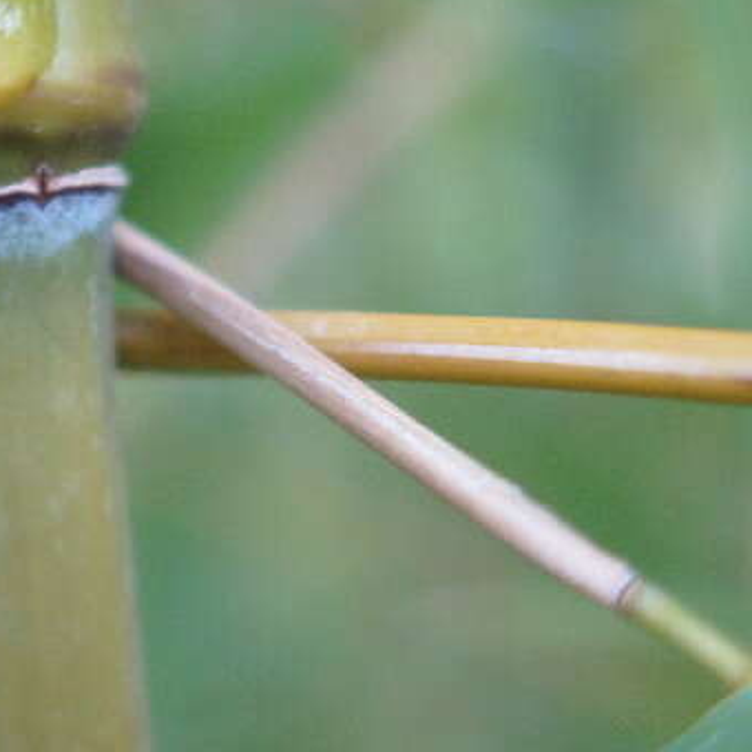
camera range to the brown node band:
5.9 inches.
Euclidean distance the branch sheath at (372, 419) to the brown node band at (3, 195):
1.0 inches.
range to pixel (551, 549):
5.6 inches.
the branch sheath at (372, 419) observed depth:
5.7 inches.
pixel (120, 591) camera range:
6.0 inches.
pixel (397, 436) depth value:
5.7 inches.
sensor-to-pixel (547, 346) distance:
5.8 inches.
